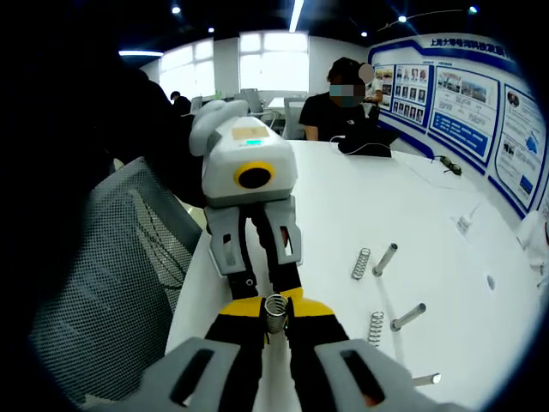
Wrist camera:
Work out whether point [267, 293] or point [238, 178] is the more distant one. Answer in a sentence.
=> Out of point [267, 293] and point [238, 178], the one further from the camera is point [267, 293].
What's the camera depth reading for point [218, 171]? Answer in a sentence.
=> From where the picture was taken, point [218, 171] is about 0.112 metres away.
How much farther into the scene does point [231, 60] lie than point [196, 277]? Answer in a sentence.
=> The camera's distance to point [231, 60] is greater than its distance to point [196, 277] by 2.963 metres.
hey which is further back, point [377, 217] or point [312, 294]
Answer in a sentence.
=> Measured from the camera, the farther of point [377, 217] and point [312, 294] is point [377, 217].
How much distance lies between point [196, 277] and point [231, 60], point to point? Answer in a sentence.
=> Taking depth into account, point [196, 277] and point [231, 60] are 4.955 metres apart.
